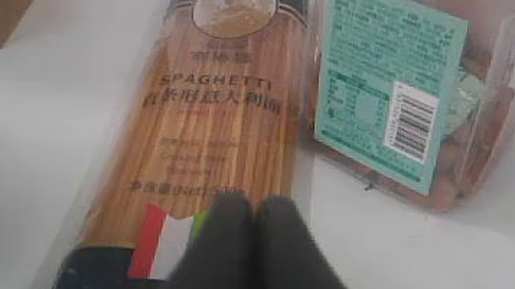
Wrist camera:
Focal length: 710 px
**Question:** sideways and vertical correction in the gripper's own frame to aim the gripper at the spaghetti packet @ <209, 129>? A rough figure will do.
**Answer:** 0.02 m to the left and 0.08 m down

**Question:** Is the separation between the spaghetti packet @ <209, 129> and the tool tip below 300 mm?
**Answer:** yes

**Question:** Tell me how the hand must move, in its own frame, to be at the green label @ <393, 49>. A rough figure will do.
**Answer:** 0.06 m to the right, 0.03 m down and 0.19 m forward

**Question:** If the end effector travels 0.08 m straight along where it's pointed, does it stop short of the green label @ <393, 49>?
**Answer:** yes

